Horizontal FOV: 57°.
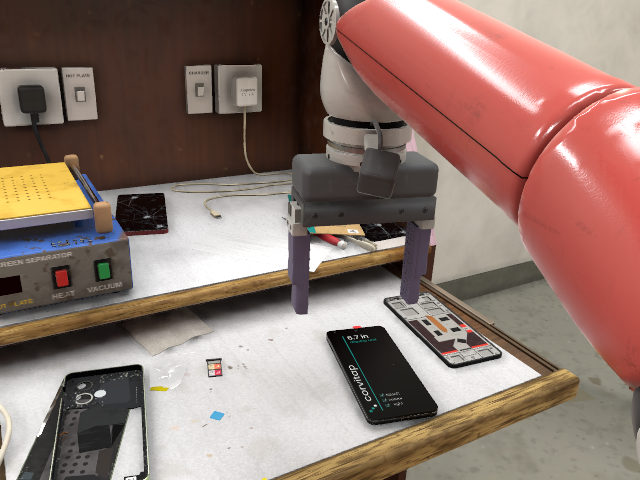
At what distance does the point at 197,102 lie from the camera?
103.1cm

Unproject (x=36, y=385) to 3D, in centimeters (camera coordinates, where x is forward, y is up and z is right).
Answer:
(59.0, -14.6, -28.4)

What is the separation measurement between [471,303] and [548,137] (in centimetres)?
214.4

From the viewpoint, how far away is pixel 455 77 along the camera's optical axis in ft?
0.955

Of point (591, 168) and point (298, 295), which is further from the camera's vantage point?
point (298, 295)

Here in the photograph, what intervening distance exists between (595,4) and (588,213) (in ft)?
7.395

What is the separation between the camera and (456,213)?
2142 mm

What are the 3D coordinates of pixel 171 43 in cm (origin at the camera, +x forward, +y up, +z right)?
(98.2, 32.8, -24.8)

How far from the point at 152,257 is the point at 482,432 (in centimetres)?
45.8

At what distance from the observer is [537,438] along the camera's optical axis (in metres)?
1.606

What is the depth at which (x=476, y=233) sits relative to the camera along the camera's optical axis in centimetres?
223.5

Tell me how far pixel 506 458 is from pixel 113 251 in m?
1.262

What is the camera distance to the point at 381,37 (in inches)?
13.91

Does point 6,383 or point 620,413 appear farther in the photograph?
point 620,413

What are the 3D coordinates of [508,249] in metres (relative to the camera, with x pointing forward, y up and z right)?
(2.365, -0.038, 0.757)

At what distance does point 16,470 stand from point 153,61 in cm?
69.2

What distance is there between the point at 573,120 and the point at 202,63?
0.886 metres

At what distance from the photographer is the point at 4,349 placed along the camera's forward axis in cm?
64.5

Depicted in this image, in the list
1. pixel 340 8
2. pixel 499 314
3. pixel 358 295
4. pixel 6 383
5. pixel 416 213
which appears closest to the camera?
pixel 340 8

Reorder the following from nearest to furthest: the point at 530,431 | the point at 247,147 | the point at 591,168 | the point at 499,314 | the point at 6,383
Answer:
the point at 591,168, the point at 6,383, the point at 247,147, the point at 530,431, the point at 499,314

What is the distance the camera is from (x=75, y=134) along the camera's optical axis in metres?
0.959

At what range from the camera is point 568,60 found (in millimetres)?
265

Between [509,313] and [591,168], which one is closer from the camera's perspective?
[591,168]
